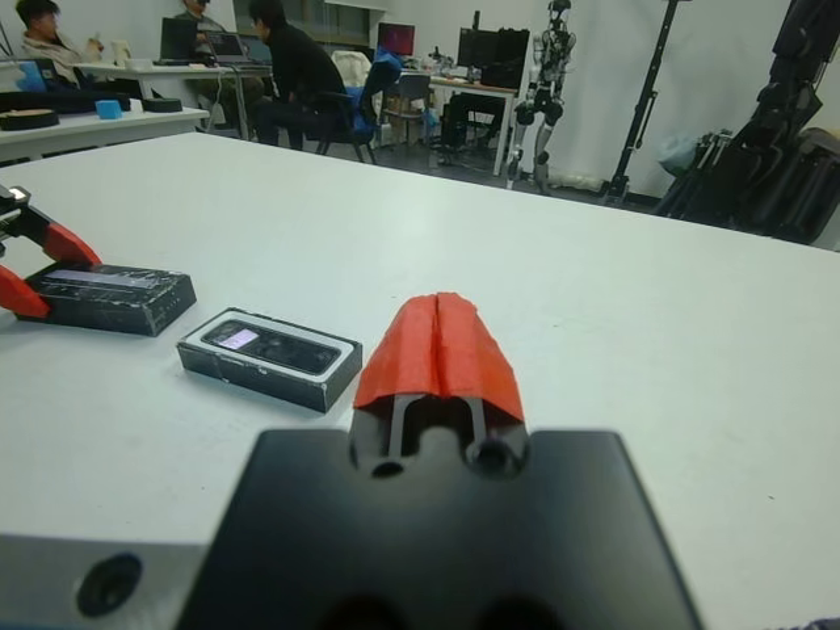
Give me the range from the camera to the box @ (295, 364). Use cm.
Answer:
about 24.2cm
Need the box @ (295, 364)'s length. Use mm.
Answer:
about 111mm
